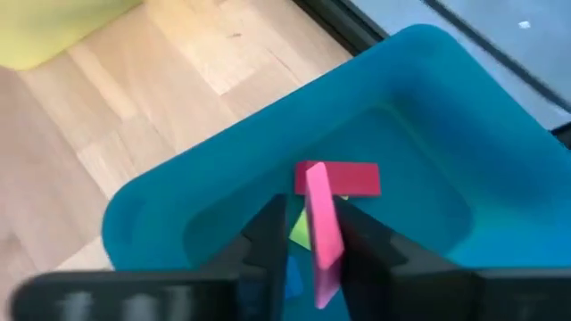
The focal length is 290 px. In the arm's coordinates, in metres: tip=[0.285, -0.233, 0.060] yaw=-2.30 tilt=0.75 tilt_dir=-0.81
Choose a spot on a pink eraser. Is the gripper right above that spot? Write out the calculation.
Pink eraser: pixel (326, 237)
Going straight down, the gripper lands at: (312, 208)
Error right in the image ≈ 0.000 m
Error up in the image ≈ -0.013 m
Image right, in the arm's axes = (cos(yaw), sin(yaw)) = (cos(-2.30), sin(-2.30)) = (-0.666, -0.746)
Image up, in the arm's axes = (-sin(yaw), cos(yaw)) = (0.746, -0.666)
Move = error right × image right + error up × image up = 0.000 × (-0.666, -0.746) + (-0.013) × (0.746, -0.666) = (-0.010, 0.009) m
Goal = tip + move = (0.285, -0.233) + (-0.010, 0.009) = (0.275, -0.224) m
Distance to move = √((-0.010)² + 0.009²) = 0.013 m
Lined up (within 0.02 m)? 0.013 < 0.02, so yes
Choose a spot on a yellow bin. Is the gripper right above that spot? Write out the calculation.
Yellow bin: pixel (45, 25)
Going straight down, the gripper lands at: (312, 208)
Error right in the image ≈ -0.158 m
Error up in the image ≈ 0.120 m
Image right, in the arm's axes = (cos(yaw), sin(yaw)) = (cos(-2.30), sin(-2.30)) = (-0.666, -0.746)
Image up, in the arm's axes = (-sin(yaw), cos(yaw)) = (0.746, -0.666)
Move = error right × image right + error up × image up = -0.158 × (-0.666, -0.746) + 0.120 × (0.746, -0.666) = (0.195, 0.038) m
Goal = tip + move = (0.285, -0.233) + (0.195, 0.038) = (0.480, -0.195) m
Distance to move = √(0.195² + 0.038²) = 0.199 m
Lined up (within 0.02 m)? 0.199 ≥ 0.02, so no
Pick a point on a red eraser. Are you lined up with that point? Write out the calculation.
Red eraser: pixel (353, 176)
Going straight down, the gripper lands at: (312, 208)
Error right in the image ≈ 0.034 m
Error up in the image ≈ 0.030 m
Image right, in the arm's axes = (cos(yaw), sin(yaw)) = (cos(-2.30), sin(-2.30)) = (-0.666, -0.746)
Image up, in the arm's axes = (-sin(yaw), cos(yaw)) = (0.746, -0.666)
Move = error right × image right + error up × image up = 0.034 × (-0.666, -0.746) + 0.030 × (0.746, -0.666) = (0.000, -0.045) m
Goal = tip + move = (0.285, -0.233) + (0.000, -0.045) = (0.285, -0.278) m
Distance to move = √(0.000² + (-0.045)²) = 0.045 m
Lined up (within 0.02 m)? 0.045 ≥ 0.02, so no
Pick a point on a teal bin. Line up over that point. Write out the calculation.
Teal bin: pixel (409, 111)
Going straight down, the gripper lands at: (312, 208)
Error right in the image ≈ 0.077 m
Error up in the image ≈ 0.080 m
Image right, in the arm's axes = (cos(yaw), sin(yaw)) = (cos(-2.30), sin(-2.30)) = (-0.666, -0.746)
Image up, in the arm's axes = (-sin(yaw), cos(yaw)) = (0.746, -0.666)
Move = error right × image right + error up × image up = 0.077 × (-0.666, -0.746) + 0.080 × (0.746, -0.666) = (0.008, -0.111) m
Goal = tip + move = (0.285, -0.233) + (0.008, -0.111) = (0.293, -0.344) m
Distance to move = √(0.008² + (-0.111)²) = 0.111 m
Lined up before the move (within 0.02 m)? 0.111 ≥ 0.02, so no
